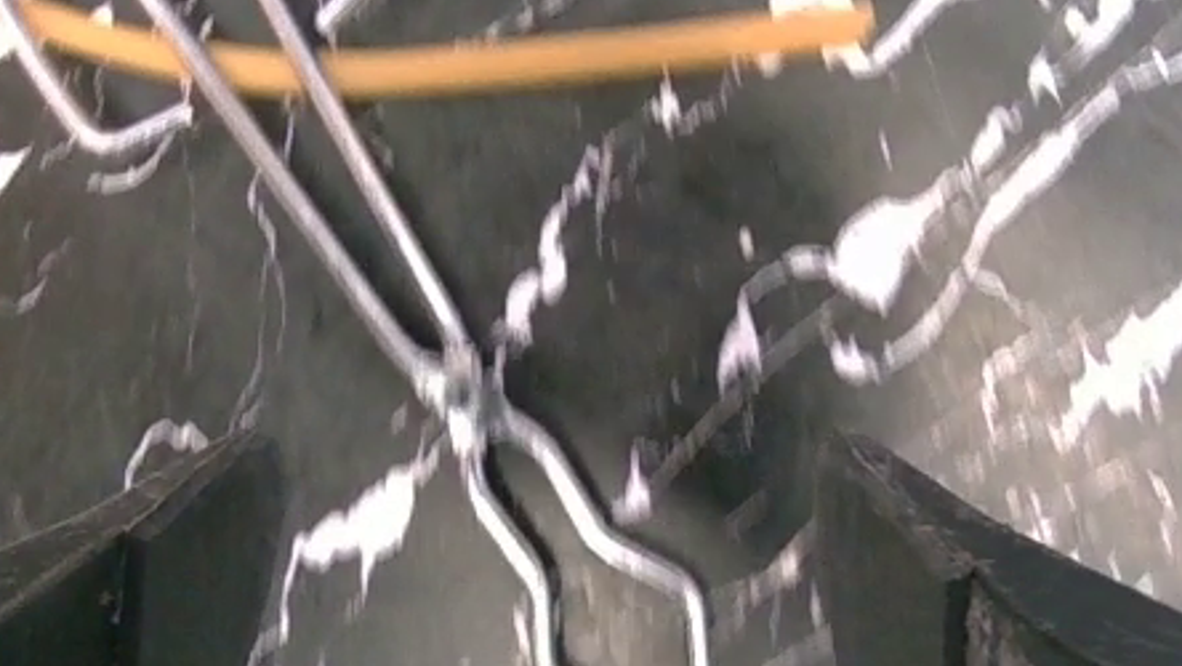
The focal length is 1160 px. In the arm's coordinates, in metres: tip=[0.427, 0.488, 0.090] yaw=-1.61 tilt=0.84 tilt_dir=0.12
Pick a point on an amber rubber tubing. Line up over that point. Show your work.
Amber rubber tubing: pixel (437, 70)
Going straight down, the gripper lands at: (617, 400)
Gap right in the picture ≈ -0.031 m
Gap up in the picture ≈ 0.061 m
Picture right, in the arm's axes = (cos(yaw), sin(yaw)) = (cos(-1.61), sin(-1.61)) = (-0.039, -0.999)
Picture up, in the arm's axes = (-sin(yaw), cos(yaw)) = (0.999, -0.039)
Move = gap right × picture right + gap up × picture up = -0.031 × (-0.039, -0.999) + 0.061 × (0.999, -0.039) = (0.062, 0.029) m
Goal = tip + move = (0.427, 0.488) + (0.062, 0.029) = (0.489, 0.517) m
Distance to move = √(0.062² + 0.029²) = 0.068 m
Already lined up (within 0.02 m)? 0.068 ≥ 0.02, so no
